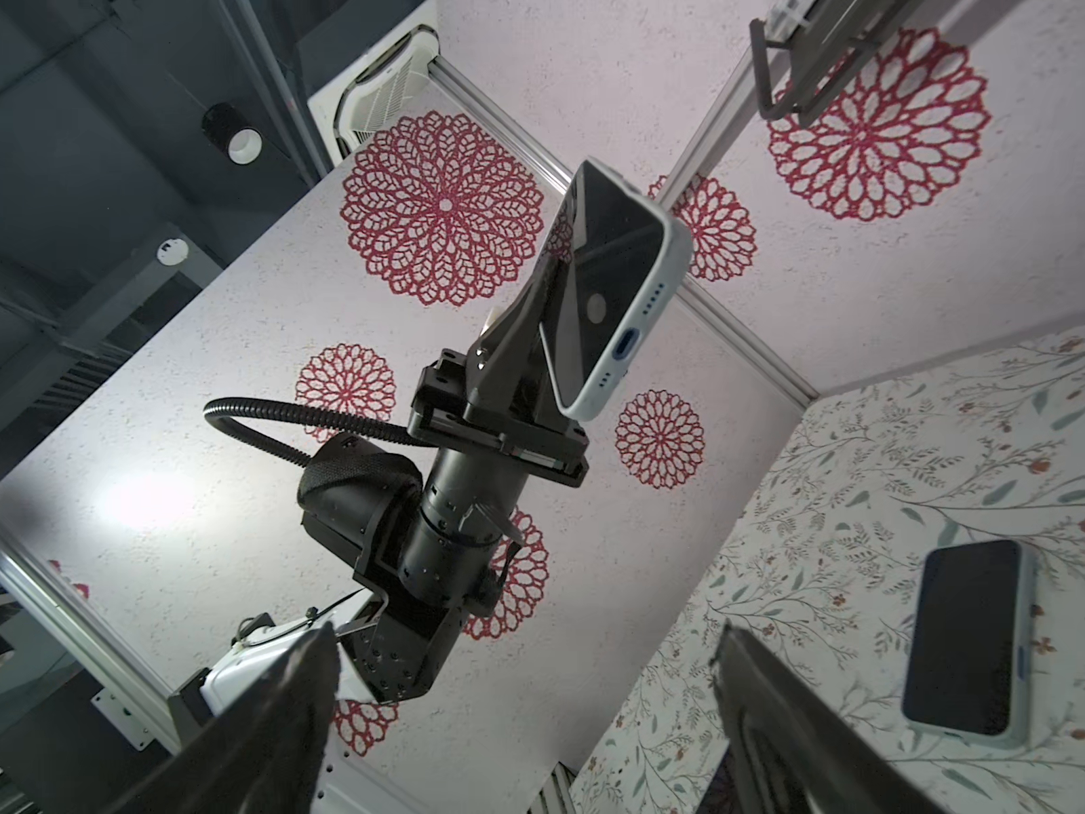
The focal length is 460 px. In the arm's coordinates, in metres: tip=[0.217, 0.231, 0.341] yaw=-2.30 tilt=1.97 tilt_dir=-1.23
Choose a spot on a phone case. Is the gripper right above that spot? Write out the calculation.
Phone case: pixel (662, 281)
Going straight down, the gripper lands: below the image
Gap right in the image ~ 0.095 m
Gap up in the image ~ 0.030 m
Image right, in the arm's axes = (cos(yaw), sin(yaw)) = (cos(-2.30), sin(-2.30)) = (-0.666, -0.746)
Image up, in the arm's axes = (-sin(yaw), cos(yaw)) = (0.746, -0.666)
Move = gap right * image right + gap up * image up = 0.095 * (-0.666, -0.746) + 0.030 * (0.746, -0.666) = (-0.041, -0.091) m
Target = tip + move = (0.217, 0.231) + (-0.041, -0.091) = (0.176, 0.140) m
Length of the move = sqrt((-0.041)**2 + (-0.091)**2) = 0.100 m
Lined up (within 0.02 m)? 0.100 >= 0.02, so no
